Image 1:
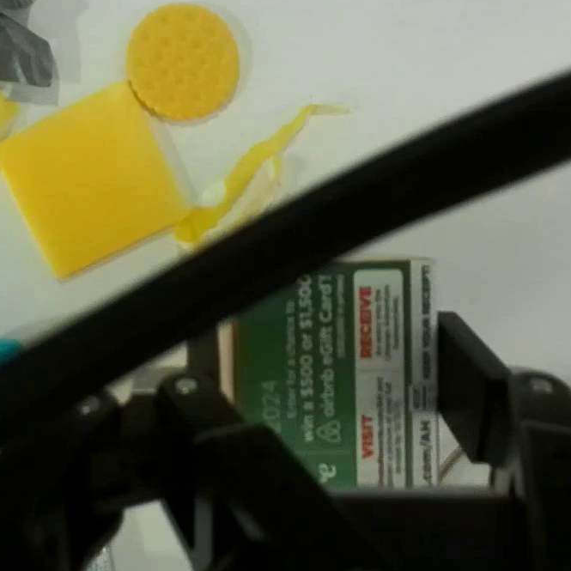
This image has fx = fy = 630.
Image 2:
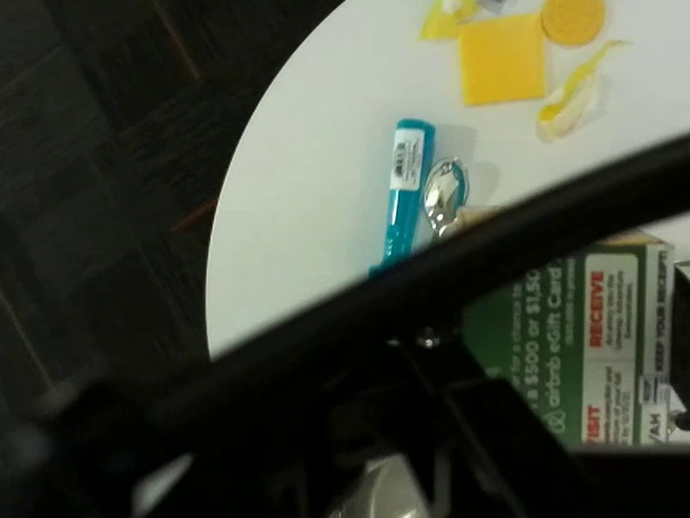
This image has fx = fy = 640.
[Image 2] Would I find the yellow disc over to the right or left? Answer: right
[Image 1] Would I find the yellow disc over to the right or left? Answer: left
